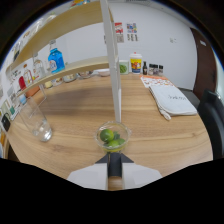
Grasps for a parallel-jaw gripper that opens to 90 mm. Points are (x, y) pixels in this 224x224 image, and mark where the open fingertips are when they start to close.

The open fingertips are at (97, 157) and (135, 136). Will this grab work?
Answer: Yes

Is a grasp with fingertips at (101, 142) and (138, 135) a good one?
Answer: No

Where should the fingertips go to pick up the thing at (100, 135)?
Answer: [[92, 144], [134, 137]]

